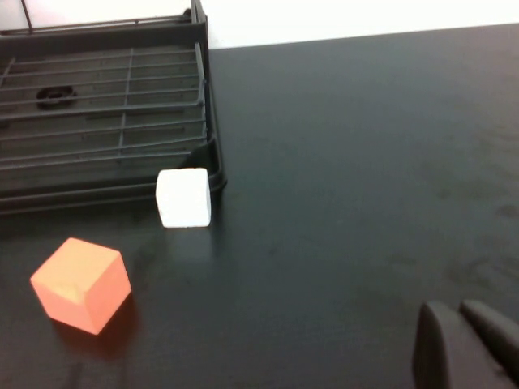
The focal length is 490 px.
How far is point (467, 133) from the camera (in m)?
0.489
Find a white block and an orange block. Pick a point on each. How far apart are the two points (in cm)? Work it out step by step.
White block: pixel (182, 194), depth ≈ 36.6 cm
Orange block: pixel (82, 284), depth ≈ 28.9 cm
Offset across the image ≈ 7.2 cm
Depth offset = 36.6 - 28.9 = 7.7 cm
Straight-line distance = √(offset across the image² + depth offset²) = √(7.2² + 7.7²) = 10.5 cm
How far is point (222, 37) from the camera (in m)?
0.661
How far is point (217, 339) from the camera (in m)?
0.306
